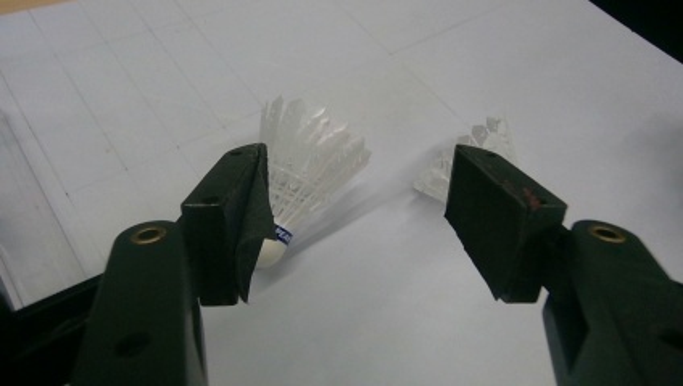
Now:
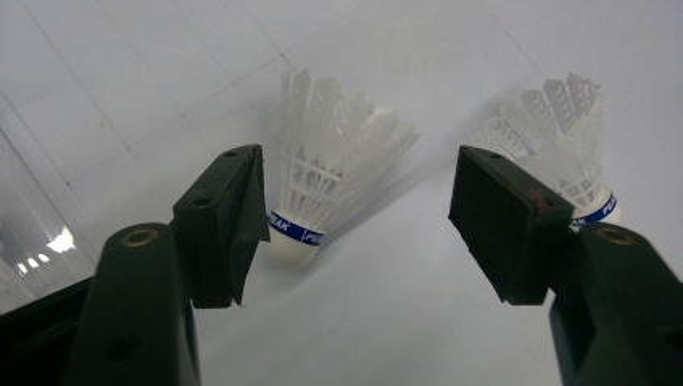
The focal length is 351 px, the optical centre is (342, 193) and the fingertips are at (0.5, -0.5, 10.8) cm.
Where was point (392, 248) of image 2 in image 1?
[354, 259]
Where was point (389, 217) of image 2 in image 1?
[351, 233]
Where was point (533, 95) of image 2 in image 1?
[466, 139]
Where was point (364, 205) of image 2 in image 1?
[329, 222]
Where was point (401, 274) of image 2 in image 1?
[363, 282]
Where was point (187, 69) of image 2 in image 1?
[186, 115]
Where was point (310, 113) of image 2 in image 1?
[281, 126]
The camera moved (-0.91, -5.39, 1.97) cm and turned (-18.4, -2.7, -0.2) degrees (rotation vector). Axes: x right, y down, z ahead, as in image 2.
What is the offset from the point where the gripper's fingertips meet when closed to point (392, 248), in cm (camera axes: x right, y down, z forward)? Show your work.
In image 1: (354, 259)
Lens distortion: small
Without the rotation = (354, 259) rotated by (18.4, 2.7, 0.2) degrees = (371, 145)
Disparity in y = 145 − 248 = -103 px
Pixels from centre = 145 − 193 = -48 px
Depth = (focal length × move down − pixels from centre × move ahead) / disparity = (351 × (-5.39) − (-48) × 1.97) / (-103) = (-1891.89 − (-94.56)) / (-103) = -1797.33 / (-103) = 17.4 cm
Right of the camera = (x − centre x) × depth / focal length = (392 − 342) × 17.4 / 351 = 2.5 cm
Down from the camera = (y − centre y) × depth / focal length = (248 − 193) × 17.4 / 351 = 2.7 cm
From the fingertips = (right, down, depth) − fingertips = (2.5, 2.7, 17.4) − (0.5, -0.5, 10.8) = (2.0, 3.2, 6.6) cm
Would the fingertips close on that exact spot? no
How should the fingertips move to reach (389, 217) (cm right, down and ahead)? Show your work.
In image 1: (351, 233)
Lens distortion: small
Without the rotation = (351, 233) rotated by (18.4, 2.7, 0.2) degrees = (368, 119)
Disparity in y = 119 − 217 = -98 px
Pixels from centre = 119 − 193 = -74 px
Depth = (focal length × move down − pixels from centre × move ahead) / disparity = (351 × (-5.39) − (-74) × 1.97) / (-98) = (-1891.89 − (-145.78)) / (-98) = -1746.11 / (-98) = 17.8 cm
Right of the camera = (x − centre x) × depth / focal length = (389 − 342) × 17.8 / 351 = 2.4 cm
Down from the camera = (y − centre y) × depth / focal length = (217 − 193) × 17.8 / 351 = 1.2 cm
From the fingertips = (right, down, depth) − fingertips = (2.4, 1.2, 17.8) − (0.5, -0.5, 10.8) = (1.9, 1.7, 7.0) cm
Would the fingertips close on that exact spot? no
